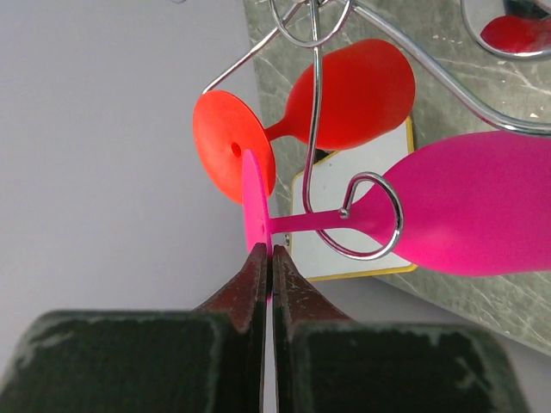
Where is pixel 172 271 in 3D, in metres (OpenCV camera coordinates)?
(-0.207, 0.127, 0.683)

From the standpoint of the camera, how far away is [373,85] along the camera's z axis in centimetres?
25.2

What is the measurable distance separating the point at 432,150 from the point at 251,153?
0.092 m

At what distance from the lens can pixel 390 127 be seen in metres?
0.284

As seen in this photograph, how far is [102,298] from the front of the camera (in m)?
0.605

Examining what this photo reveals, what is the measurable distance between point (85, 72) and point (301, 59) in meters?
0.348

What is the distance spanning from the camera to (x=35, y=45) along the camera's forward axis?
1.533 feet

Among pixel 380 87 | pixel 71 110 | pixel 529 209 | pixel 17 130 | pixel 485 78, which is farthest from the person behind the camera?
pixel 71 110

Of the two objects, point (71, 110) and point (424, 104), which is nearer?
point (424, 104)

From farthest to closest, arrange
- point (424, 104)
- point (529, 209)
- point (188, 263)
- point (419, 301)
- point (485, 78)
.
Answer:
point (188, 263), point (419, 301), point (424, 104), point (485, 78), point (529, 209)

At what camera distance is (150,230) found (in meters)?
0.635

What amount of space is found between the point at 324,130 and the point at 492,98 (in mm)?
264

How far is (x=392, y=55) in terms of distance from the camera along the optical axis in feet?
0.871

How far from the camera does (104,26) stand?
1.683ft

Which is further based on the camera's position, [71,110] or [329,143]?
[71,110]

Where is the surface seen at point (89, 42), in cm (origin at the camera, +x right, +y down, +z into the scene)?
(-28.1, -25.3, 50.6)

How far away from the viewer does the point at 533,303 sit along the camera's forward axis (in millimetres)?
435

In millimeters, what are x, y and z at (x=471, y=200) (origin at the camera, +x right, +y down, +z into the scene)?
(88, -4, 150)

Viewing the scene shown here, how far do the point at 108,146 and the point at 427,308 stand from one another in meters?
0.612

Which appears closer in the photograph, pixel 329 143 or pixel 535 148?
pixel 535 148

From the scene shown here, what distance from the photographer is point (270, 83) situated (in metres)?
0.668

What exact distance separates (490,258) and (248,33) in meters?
0.645

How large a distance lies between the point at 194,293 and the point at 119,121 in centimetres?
38.0
